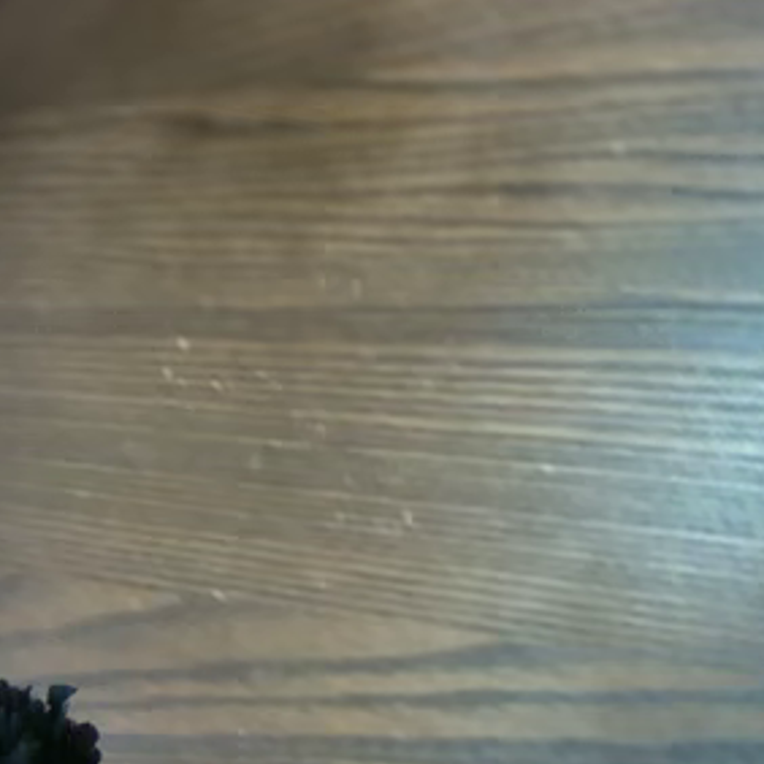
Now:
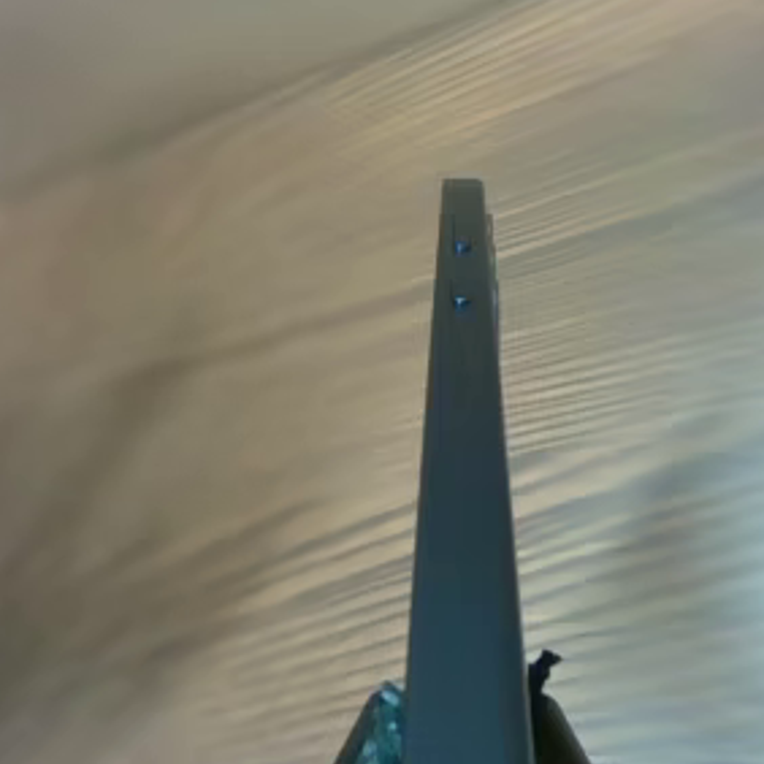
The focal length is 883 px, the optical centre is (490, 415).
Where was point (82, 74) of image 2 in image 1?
out of view
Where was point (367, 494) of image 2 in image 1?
out of view
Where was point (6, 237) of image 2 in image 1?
out of view
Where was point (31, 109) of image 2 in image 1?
out of view
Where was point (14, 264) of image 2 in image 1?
out of view
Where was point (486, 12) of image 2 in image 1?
out of view
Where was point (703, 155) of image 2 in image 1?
out of view
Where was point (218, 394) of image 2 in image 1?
out of view
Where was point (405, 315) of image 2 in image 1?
out of view
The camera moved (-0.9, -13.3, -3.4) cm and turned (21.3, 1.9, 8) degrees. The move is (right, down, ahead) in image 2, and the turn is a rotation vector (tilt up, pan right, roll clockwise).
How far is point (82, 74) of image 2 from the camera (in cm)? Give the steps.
Same point in image 1: out of view, so can't triangulate
Depth by eye ≈ 48.5 cm
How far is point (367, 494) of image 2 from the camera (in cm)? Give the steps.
Same point in image 1: out of view, so can't triangulate
Depth by eye ≈ 37.2 cm
